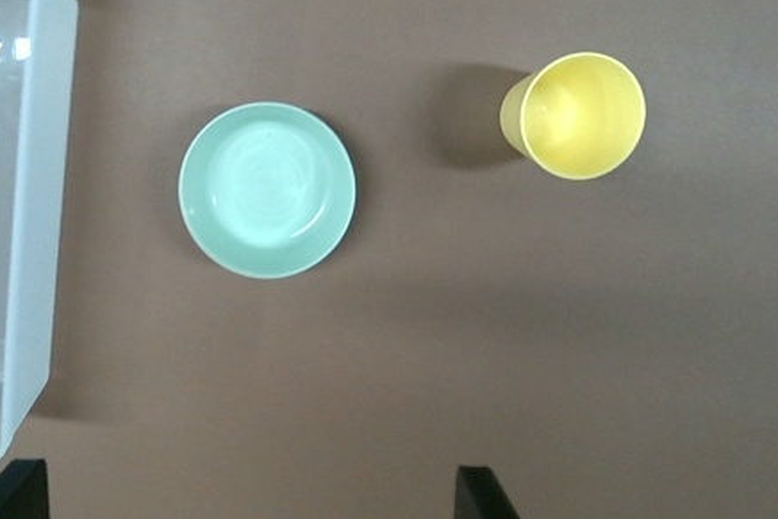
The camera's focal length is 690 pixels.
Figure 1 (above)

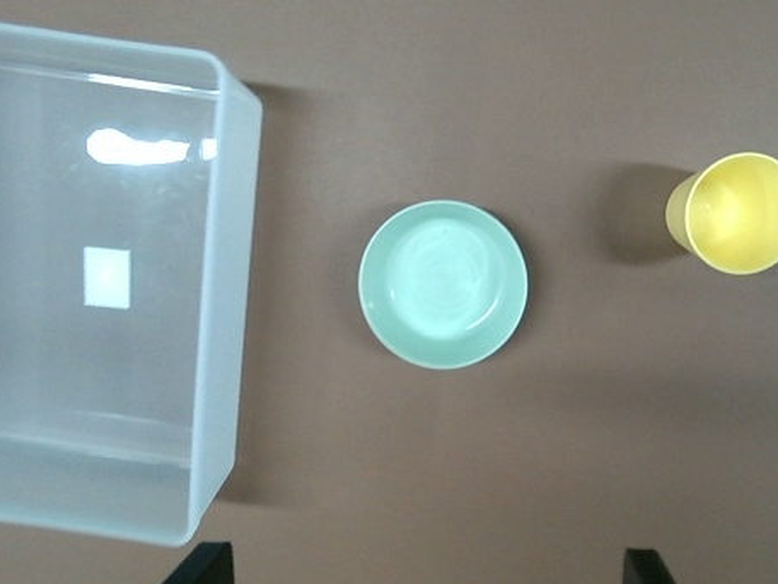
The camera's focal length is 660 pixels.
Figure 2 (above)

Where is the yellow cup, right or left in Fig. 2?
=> Right.
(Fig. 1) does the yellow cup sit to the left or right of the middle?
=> Right.
